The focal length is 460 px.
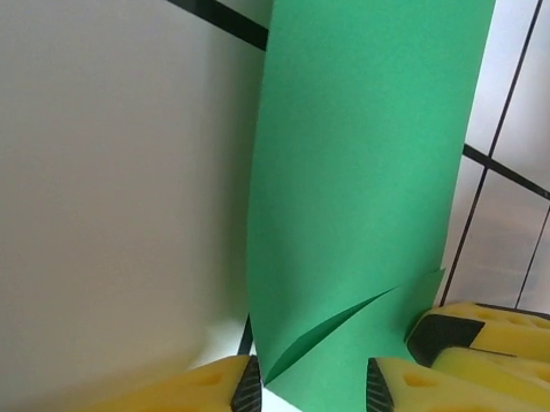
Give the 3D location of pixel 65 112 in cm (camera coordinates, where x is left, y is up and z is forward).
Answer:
(3.0, 1.4, 6.8)

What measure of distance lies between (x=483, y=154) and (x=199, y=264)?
0.399ft

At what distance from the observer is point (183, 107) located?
0.080 metres

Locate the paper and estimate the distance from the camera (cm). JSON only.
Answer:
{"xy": [367, 162], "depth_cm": 11.4}

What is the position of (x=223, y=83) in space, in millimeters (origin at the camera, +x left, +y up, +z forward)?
(9, 22, 84)

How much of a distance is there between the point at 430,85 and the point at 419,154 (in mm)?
19

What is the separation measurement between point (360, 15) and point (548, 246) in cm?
22.4

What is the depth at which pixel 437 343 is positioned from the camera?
5.95 inches

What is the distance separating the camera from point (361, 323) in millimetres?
132

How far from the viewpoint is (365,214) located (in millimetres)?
119

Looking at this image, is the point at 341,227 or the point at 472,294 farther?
the point at 472,294

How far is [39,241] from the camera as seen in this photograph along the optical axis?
0.230 feet

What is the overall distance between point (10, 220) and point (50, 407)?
0.034 metres

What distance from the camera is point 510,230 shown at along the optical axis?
205mm

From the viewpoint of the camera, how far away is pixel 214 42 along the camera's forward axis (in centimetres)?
8.0

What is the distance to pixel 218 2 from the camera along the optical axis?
7.9 centimetres

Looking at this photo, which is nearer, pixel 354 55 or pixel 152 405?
pixel 152 405
